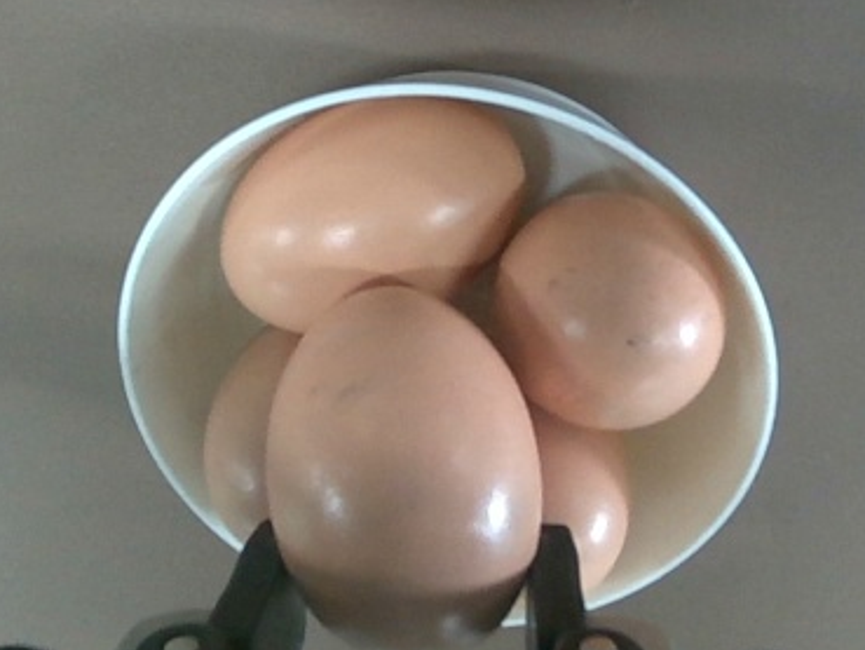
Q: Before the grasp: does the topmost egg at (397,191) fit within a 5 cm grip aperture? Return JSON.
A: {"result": true}
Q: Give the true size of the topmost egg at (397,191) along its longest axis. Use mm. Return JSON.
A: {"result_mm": 55}
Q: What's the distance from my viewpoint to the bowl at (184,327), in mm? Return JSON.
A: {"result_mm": 177}
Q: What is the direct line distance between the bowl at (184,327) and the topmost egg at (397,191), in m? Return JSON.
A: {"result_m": 0.05}
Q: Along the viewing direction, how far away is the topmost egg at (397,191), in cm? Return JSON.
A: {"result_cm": 16}
